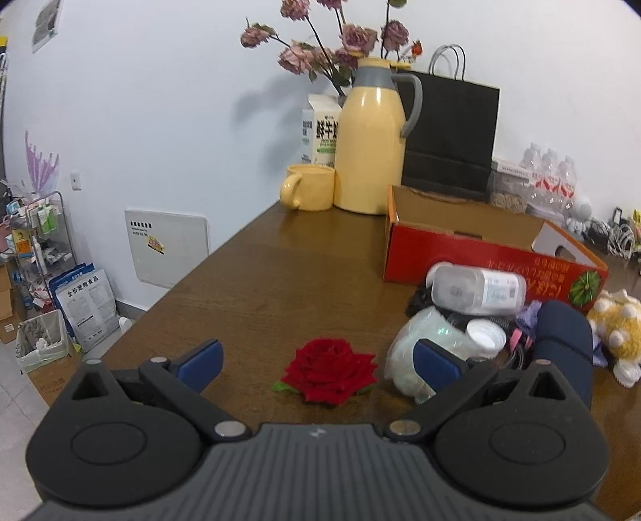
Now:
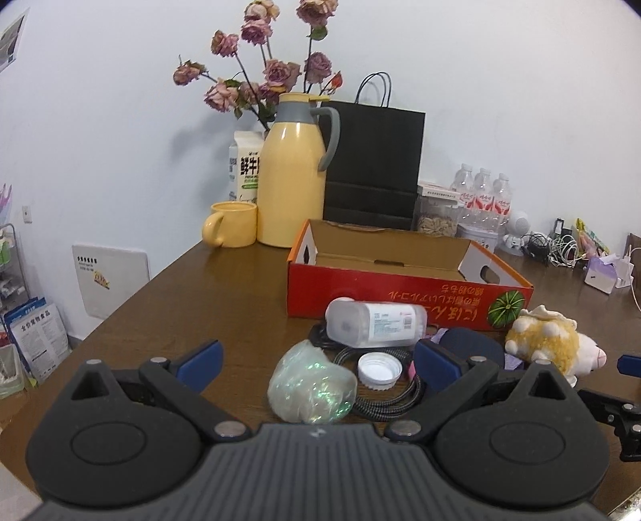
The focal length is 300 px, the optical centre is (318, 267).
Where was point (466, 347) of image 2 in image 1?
[565, 322]
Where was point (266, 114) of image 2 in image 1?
[340, 78]
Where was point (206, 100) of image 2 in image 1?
[281, 62]
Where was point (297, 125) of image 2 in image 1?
[378, 90]
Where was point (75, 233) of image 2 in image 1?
[129, 198]
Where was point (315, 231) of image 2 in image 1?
[397, 197]
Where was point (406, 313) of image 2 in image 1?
[512, 282]
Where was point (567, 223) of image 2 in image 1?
[624, 213]
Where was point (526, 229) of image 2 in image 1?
[588, 214]
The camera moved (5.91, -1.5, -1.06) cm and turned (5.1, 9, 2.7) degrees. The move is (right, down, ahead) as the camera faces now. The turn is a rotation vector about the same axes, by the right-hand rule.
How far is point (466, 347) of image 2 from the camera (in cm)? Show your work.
Same point in image 1: (565, 322)
Lens distortion: too large to triangulate
Depth by eye: about 24.5 cm
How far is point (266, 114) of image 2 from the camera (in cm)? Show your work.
Same point in image 1: (340, 78)
Lens distortion: too large to triangulate
Depth by eye: about 62.4 cm
